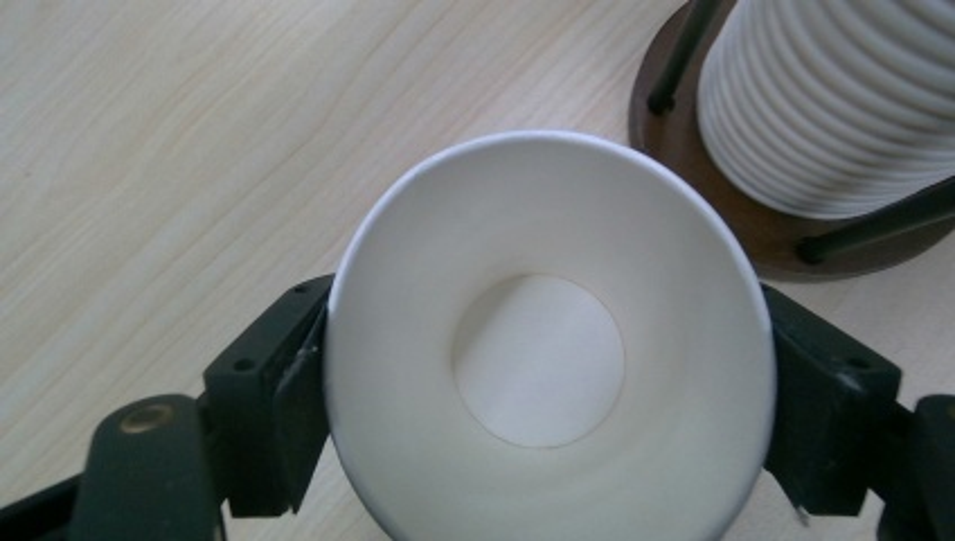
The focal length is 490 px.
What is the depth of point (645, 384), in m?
0.095
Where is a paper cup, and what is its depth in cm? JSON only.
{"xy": [552, 361], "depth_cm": 11.5}
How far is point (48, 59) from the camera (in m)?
0.191
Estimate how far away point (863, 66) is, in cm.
9.4
